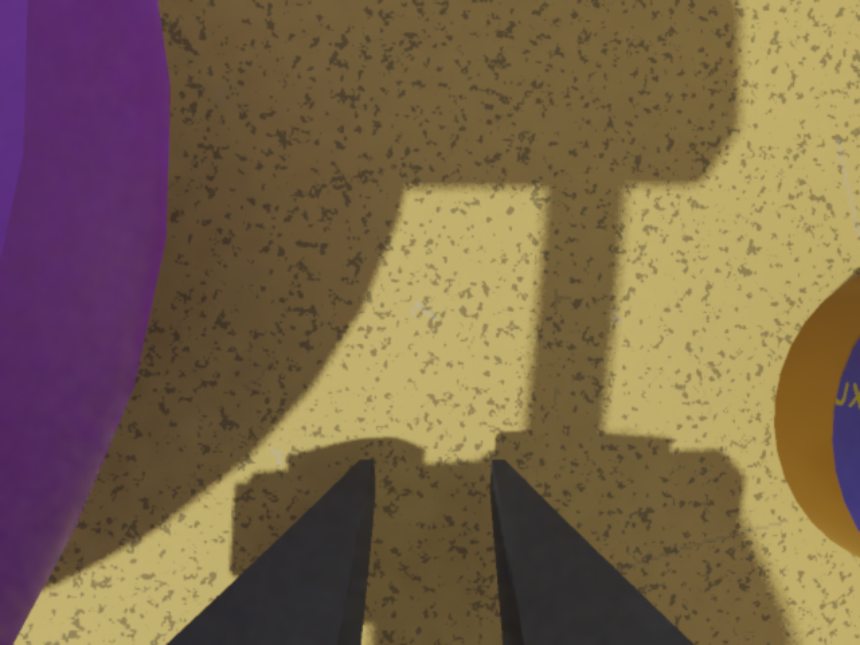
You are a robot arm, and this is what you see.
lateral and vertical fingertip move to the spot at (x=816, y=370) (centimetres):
right: 7.4, up: 1.5
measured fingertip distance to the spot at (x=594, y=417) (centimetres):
3.5
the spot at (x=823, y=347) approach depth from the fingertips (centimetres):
1.5
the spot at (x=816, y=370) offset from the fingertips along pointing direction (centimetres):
1.3
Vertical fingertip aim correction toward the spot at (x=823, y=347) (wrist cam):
up
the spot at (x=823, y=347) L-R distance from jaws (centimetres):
right: 7.6
